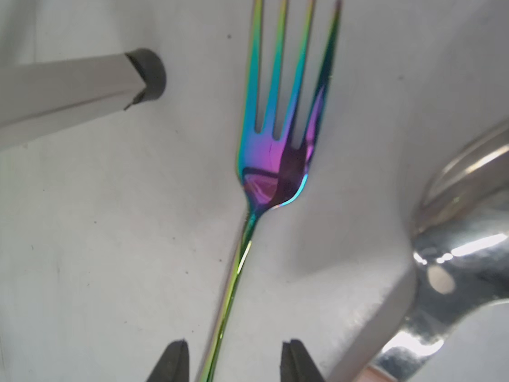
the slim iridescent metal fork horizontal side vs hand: right
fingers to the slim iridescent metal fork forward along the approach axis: 0.03 meters
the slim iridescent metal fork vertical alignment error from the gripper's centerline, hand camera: 0.05 meters up
